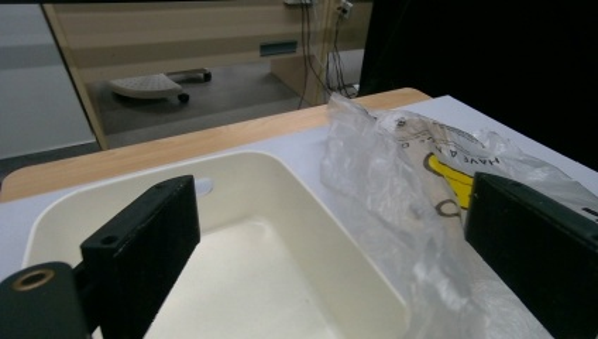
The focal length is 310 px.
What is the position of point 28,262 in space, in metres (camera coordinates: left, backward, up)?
(0.170, -0.192, -0.059)

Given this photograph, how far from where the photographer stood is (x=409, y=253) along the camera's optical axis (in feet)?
1.092

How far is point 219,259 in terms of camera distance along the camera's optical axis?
1.014 feet

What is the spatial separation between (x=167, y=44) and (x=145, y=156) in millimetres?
991

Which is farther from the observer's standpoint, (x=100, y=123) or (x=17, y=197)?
(x=100, y=123)

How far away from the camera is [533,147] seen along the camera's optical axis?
20.32 inches

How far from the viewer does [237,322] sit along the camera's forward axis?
26.3 cm

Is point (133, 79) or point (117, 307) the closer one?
point (117, 307)

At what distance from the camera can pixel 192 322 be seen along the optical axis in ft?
0.852

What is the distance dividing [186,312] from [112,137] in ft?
4.748

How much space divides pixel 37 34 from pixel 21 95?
23.1 centimetres

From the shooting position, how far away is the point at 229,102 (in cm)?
180.6

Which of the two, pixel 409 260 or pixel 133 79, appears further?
pixel 133 79

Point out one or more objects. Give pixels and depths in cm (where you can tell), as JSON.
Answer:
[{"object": "bag", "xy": [394, 184]}, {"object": "bin", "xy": [271, 206], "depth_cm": 33.0}]

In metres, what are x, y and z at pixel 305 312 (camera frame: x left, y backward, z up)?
(-0.007, -0.276, -0.130)

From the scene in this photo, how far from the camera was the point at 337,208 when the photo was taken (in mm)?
385

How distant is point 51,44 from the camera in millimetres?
1043

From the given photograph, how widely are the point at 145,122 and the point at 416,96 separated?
4.490ft
